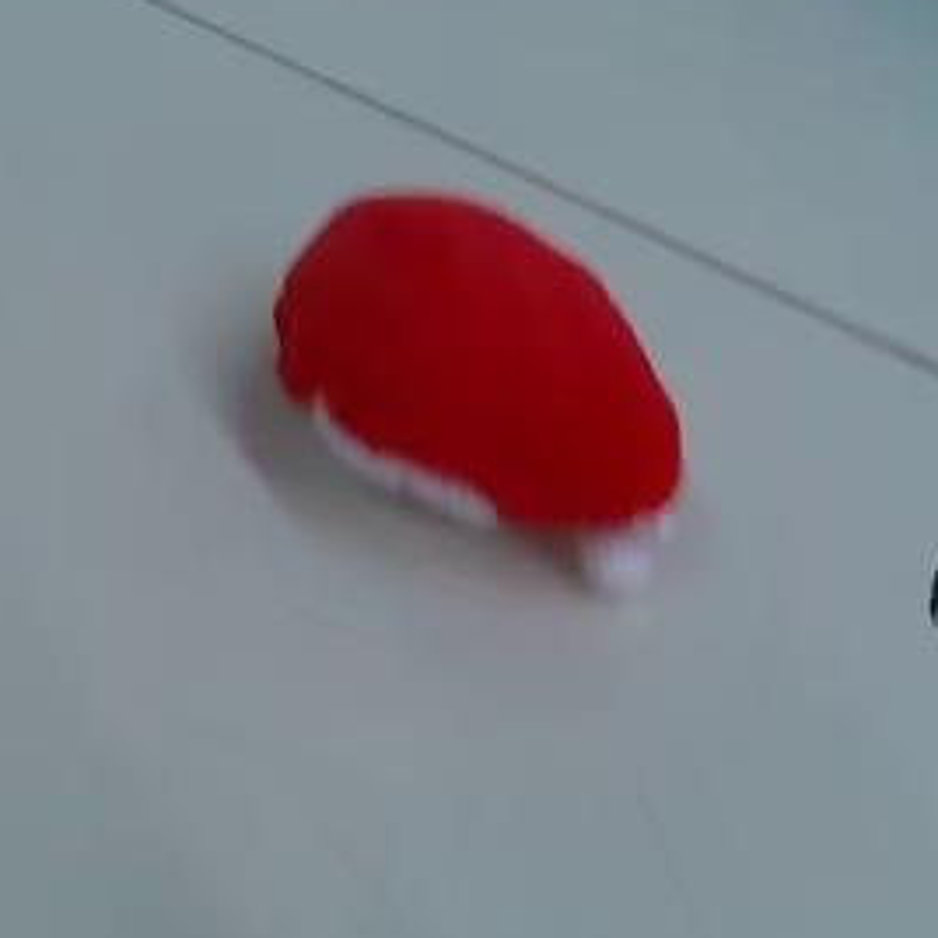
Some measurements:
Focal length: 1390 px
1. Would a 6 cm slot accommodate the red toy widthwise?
Yes.
